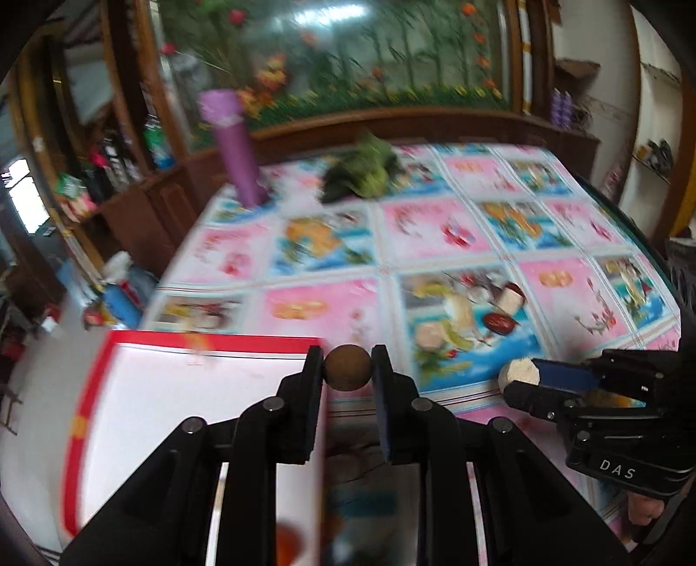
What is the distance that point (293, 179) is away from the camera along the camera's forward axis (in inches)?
19.61

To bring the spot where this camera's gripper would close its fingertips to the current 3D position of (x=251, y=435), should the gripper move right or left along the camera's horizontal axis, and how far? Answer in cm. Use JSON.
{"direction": "left", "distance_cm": 2.6}

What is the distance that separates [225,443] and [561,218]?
18.96 inches

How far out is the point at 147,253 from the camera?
1253 millimetres

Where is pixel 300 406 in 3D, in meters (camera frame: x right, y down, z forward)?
(-0.015, 0.039, 0.080)

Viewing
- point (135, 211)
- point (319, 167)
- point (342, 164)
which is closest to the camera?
point (342, 164)

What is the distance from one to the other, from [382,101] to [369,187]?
98.3 cm

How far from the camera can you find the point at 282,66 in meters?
0.864

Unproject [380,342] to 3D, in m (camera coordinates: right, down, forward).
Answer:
(0.030, 0.048, 0.226)

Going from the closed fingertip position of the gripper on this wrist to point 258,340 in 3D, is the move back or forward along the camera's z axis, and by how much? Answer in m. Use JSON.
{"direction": "forward", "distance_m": 0.079}

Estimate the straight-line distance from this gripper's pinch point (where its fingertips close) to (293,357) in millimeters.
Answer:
104

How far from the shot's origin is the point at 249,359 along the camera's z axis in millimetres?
223

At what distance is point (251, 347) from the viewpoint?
214 mm

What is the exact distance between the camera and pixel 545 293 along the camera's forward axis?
229mm

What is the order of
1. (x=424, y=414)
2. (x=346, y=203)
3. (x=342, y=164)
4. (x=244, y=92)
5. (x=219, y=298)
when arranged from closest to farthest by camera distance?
(x=424, y=414), (x=219, y=298), (x=342, y=164), (x=346, y=203), (x=244, y=92)

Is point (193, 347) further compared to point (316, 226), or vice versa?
point (316, 226)

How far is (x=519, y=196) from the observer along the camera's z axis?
0.366 meters

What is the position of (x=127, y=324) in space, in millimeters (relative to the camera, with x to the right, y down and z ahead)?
(-1325, 227, 1222)

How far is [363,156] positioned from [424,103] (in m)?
1.026

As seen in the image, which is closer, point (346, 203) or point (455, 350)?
point (455, 350)

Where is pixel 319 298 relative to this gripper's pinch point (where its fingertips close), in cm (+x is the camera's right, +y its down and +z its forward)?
(-2.5, -2.3, 14.0)

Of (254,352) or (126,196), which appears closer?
(254,352)

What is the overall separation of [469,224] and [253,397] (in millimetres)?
323

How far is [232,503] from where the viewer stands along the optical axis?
40 mm

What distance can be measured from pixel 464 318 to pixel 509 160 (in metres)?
0.436

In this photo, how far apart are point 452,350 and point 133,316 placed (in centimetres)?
171.7

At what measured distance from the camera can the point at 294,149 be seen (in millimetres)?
1108
